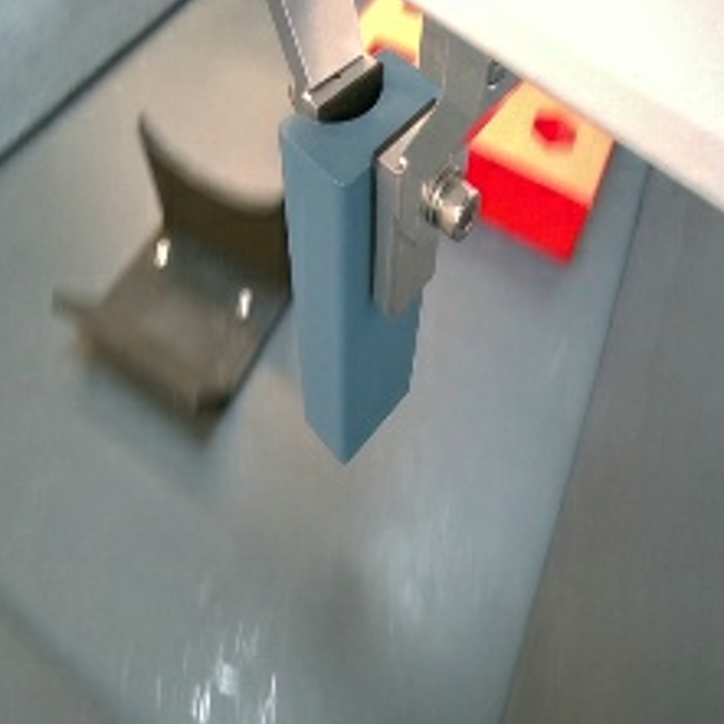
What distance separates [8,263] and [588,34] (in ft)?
1.451

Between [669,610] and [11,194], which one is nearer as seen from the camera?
[669,610]

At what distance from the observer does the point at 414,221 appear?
12.4cm

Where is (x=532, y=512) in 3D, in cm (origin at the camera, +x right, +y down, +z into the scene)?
(10.2, 6.8, 31.0)

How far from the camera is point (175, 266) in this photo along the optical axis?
37.7 centimetres

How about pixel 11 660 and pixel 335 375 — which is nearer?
pixel 335 375

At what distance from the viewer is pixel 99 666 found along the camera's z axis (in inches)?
10.45

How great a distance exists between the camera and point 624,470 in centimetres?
28.7

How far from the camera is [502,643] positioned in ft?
0.910

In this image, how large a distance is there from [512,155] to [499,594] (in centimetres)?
23.0

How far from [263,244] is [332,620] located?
188 millimetres

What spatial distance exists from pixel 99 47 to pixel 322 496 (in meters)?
0.417

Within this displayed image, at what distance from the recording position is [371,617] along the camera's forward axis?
28.1 centimetres

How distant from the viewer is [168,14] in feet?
1.776

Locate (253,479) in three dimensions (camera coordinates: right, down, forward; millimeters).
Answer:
(-67, 55, 314)

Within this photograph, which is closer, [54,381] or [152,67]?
[54,381]

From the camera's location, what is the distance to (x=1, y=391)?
0.336 meters

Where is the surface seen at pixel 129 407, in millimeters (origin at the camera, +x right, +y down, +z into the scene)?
(-154, 23, 333)

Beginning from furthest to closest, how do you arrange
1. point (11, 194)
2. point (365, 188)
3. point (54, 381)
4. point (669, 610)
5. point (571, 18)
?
point (11, 194), point (54, 381), point (669, 610), point (365, 188), point (571, 18)

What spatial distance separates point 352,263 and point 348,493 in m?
0.192

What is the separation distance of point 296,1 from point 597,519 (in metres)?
0.252

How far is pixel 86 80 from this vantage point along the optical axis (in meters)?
0.483

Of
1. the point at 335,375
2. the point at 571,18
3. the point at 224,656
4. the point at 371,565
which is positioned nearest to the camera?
the point at 571,18
